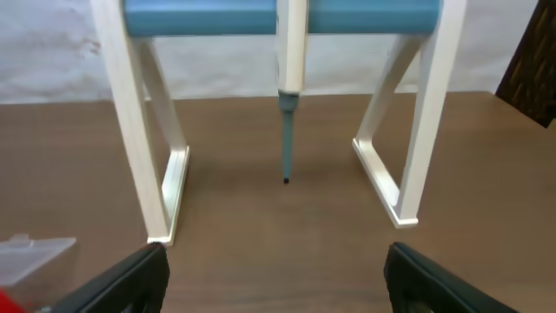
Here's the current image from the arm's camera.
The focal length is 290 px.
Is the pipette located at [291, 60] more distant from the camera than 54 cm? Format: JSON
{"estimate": false}

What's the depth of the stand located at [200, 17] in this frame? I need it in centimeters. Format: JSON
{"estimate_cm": 23.8}

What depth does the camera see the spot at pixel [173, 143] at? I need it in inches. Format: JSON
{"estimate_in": 16.1}

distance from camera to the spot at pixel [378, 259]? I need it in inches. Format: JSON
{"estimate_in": 12.2}

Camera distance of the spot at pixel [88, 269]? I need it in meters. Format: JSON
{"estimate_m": 0.292}

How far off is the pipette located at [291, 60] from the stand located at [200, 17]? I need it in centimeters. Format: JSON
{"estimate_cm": 8.7}

